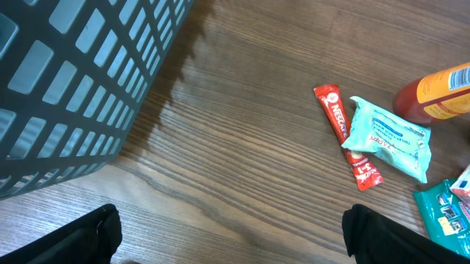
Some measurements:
Q1. Where does the bottle sit laterally compared with the fingertips?
A1. Right by 23.8 cm.

Q2. Is the gap between the fingertips and the teal packet at <385, 136> smaller than 20 cm?
A2. No.

Q3. How far must I push the gripper forward so the fingertips line up with the bottle?
A3. 20.2 cm.

Q4. Say whether the red stick sachet is less than 40 cm from the pincer tips.
A4. Yes.

